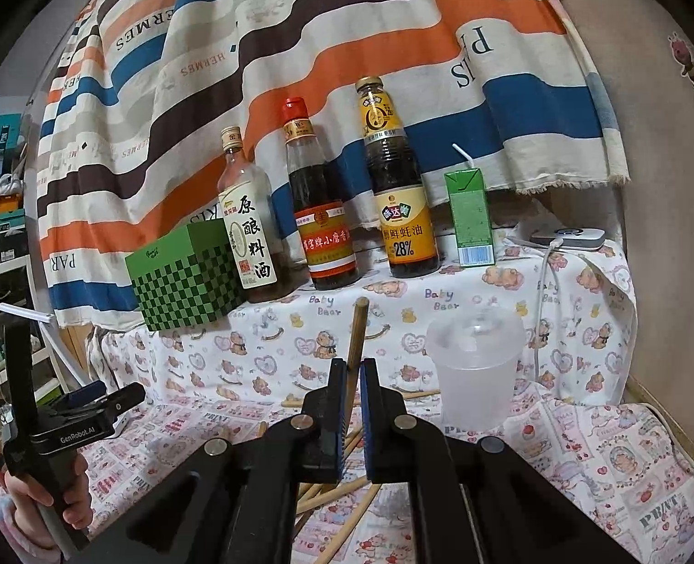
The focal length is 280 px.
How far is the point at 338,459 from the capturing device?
66 mm

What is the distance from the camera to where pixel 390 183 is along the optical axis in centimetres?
28.7

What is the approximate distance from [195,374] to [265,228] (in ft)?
0.898

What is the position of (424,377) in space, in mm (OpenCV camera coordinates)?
(94, 115, 318)

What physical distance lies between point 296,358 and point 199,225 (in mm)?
219

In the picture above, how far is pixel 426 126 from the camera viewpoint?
305 millimetres

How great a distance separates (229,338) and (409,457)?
35.7cm

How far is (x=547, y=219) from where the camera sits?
32.7cm

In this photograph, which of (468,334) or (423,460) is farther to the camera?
(468,334)

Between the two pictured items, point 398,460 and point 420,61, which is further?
point 420,61

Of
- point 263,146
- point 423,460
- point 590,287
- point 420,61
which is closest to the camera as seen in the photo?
point 423,460

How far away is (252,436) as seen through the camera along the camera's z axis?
0.304 meters

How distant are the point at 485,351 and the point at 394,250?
152 mm

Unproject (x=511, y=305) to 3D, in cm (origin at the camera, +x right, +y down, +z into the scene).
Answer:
(18.1, 2.4, 27.2)

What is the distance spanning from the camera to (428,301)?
0.293 metres

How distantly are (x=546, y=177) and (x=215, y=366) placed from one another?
490 millimetres

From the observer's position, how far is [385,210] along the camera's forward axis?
0.987 ft

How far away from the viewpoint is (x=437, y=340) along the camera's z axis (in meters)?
0.253

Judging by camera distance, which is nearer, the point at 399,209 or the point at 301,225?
the point at 399,209

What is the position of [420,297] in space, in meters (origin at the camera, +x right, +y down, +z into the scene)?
(0.079, 0.017, 0.294)

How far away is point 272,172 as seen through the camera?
0.358 m

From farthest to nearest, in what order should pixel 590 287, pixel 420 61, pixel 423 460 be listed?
pixel 420 61 → pixel 590 287 → pixel 423 460

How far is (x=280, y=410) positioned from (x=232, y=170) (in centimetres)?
34.0
